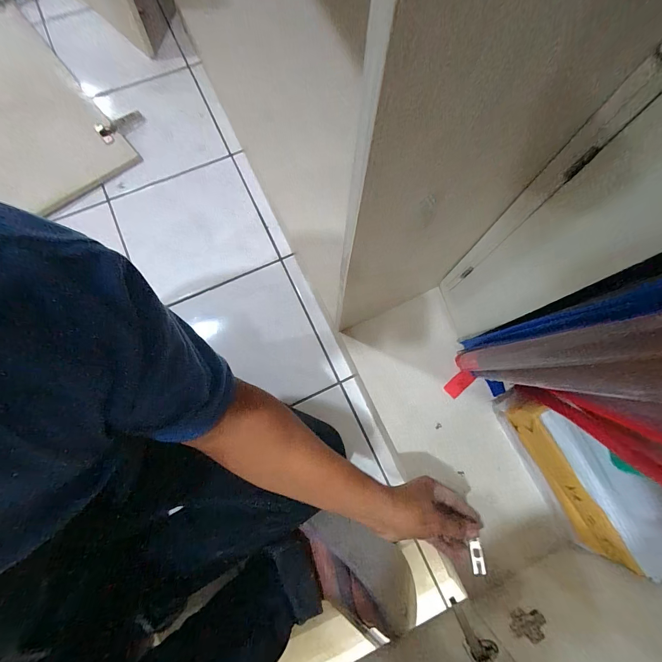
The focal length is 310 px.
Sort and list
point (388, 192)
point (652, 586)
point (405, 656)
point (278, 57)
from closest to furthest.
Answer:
point (388, 192) → point (652, 586) → point (405, 656) → point (278, 57)

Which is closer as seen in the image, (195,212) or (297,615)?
(297,615)

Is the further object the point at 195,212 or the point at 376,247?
the point at 195,212

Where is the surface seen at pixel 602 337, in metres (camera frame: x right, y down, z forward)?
(0.249, 0.006, 0.283)

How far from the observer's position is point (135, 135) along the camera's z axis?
0.700 meters

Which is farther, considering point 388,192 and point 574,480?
point 574,480

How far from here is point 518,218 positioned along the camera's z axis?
324 mm

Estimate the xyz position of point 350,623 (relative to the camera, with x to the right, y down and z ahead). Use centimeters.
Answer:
(3.0, 46.1, 48.5)

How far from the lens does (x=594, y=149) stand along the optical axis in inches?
9.17

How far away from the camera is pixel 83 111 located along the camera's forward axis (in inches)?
28.14

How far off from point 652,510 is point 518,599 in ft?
0.652

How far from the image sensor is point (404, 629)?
43.8 centimetres

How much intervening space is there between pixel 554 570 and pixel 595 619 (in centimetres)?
7.0

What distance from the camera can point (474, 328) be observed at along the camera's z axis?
47.5 cm

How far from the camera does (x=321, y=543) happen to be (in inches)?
18.82

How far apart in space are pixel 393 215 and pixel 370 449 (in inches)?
16.45

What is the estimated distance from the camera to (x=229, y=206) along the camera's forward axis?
66.7 centimetres

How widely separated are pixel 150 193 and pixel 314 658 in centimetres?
91.6

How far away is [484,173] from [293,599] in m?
0.604

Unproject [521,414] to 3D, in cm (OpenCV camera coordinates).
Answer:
(26.1, 11.5, 42.1)

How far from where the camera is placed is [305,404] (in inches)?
22.97

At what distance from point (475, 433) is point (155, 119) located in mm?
932

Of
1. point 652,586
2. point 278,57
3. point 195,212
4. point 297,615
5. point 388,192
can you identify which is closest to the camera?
point 388,192
